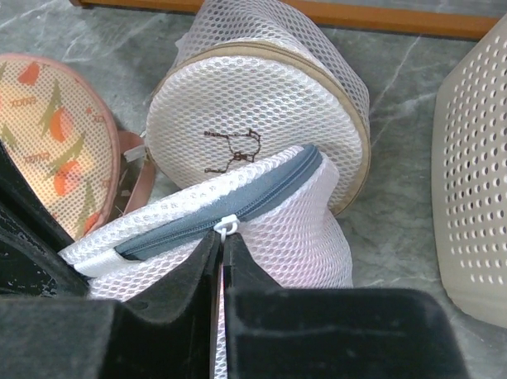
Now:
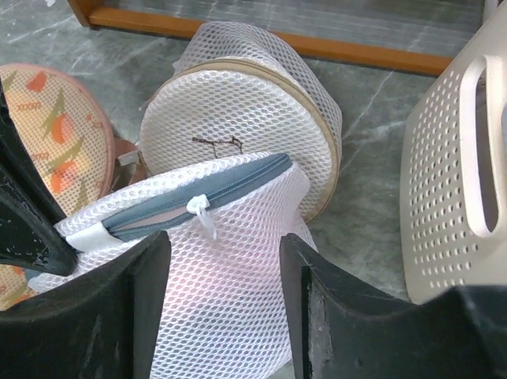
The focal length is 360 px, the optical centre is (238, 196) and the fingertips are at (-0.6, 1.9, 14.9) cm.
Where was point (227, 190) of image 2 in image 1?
[261, 204]
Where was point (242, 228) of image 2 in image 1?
[276, 241]
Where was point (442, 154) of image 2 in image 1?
[487, 135]
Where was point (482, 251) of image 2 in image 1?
out of view
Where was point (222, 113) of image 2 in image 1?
[237, 104]
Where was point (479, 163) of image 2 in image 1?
out of view
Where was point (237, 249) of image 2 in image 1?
[270, 264]
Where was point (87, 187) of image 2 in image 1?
[93, 187]
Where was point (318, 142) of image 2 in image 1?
[347, 131]
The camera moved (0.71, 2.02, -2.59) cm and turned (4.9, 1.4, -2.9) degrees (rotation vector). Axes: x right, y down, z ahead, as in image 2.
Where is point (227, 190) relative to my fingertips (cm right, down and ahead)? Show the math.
Same point in image 1: (261, 204)
Lens distortion: small
Without the rotation = (261, 204) rotated by (-4.9, -1.4, 2.9) degrees = (251, 236)
Parallax in y = 236 - 190 = 46 px
Pixels from centre = 236 - 196 = 40 px
Depth = (focal length * move down - pixels from centre * move ahead) / parallax = (360 * 2.02 - 40 * (-2.59)) / 46 = (727.2 - (-103.6)) / 46 = 830.8 / 46 = 18.1 cm
Right of the camera = (x - centre x) * depth / focal length = (227 - 238) * 18.1 / 360 = -0.6 cm
Down from the camera = (y - centre y) * depth / focal length = (190 - 196) * 18.1 / 360 = -0.3 cm
From the fingertips = (right, down, depth) - fingertips = (-0.6, -0.3, 18.1) - (-0.6, 1.9, 14.9) = (0.0, -2.2, 3.2) cm
If I closed now, would that point be between the fingertips? no
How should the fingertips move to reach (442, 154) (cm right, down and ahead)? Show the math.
Same point in image 1: (487, 135)
Lens distortion: small
Without the rotation = (487, 135) rotated by (-4.9, -1.4, 2.9) degrees = (474, 179)
Parallax in x = 474 - 442 = 32 px
Pixels from centre = 474 - 238 = 236 px
Depth = (focal length * move right - pixels from centre * move ahead) / parallax = (360 * 0.71 - 236 * (-2.59)) / 32 = (255.6 - (-611.24)) / 32 = 866.84 / 32 = 27.1 cm
Right of the camera: about 15.6 cm
Down from the camera: about -3.2 cm
From the fingertips = (right, down, depth) - fingertips = (15.6, -3.2, 27.1) - (-0.6, 1.9, 14.9) = (16.2, -5.1, 12.2) cm
If I closed now, would that point be between the fingertips? no
